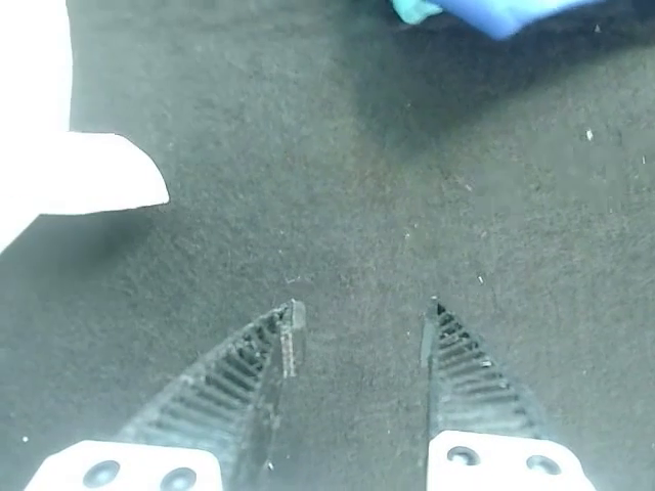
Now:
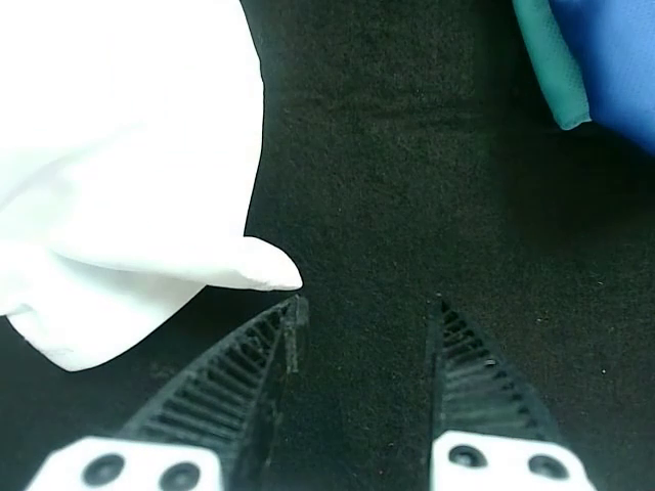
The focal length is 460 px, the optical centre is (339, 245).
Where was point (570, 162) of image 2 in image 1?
[422, 58]
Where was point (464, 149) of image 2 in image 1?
[304, 58]
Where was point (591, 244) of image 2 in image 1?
[454, 148]
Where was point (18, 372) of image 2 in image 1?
out of view
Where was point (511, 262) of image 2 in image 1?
[371, 178]
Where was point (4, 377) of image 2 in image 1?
out of view
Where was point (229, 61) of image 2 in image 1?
out of view
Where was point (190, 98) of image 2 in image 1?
out of view
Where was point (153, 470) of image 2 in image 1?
on the gripper
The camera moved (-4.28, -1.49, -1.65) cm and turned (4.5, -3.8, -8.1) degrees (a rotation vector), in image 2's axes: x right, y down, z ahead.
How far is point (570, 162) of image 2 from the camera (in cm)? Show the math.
In image 1: (422, 58)
Lens distortion: small
Corrected for the turn = (422, 58) rotated by (-4.5, 3.8, 8.1) degrees = (474, 112)
Shift in x = 474 - 570 = -96 px
Pixels from centre = 474 - 339 = 135 px
Depth = (focal length * move right - pixels from centre * move ahead) / shift = (460 * (-4.28) - 135 * (-1.65)) / (-96) = (-1968.8 - (-222.75)) / (-96) = -1746.05 / (-96) = 18.2 cm
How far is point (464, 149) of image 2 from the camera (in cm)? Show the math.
In image 1: (304, 58)
Lens distortion: small
Corrected for the turn = (304, 58) rotated by (-4.5, 3.8, 8.1) degrees = (358, 98)
Shift in x = 358 - 464 = -106 px
Pixels from centre = 358 - 339 = 19 px
Depth = (focal length * move right - pixels from centre * move ahead) / shift = (460 * (-4.28) - 19 * (-1.65)) / (-106) = (-1968.8 - (-31.35)) / (-106) = -1937.45 / (-106) = 18.3 cm
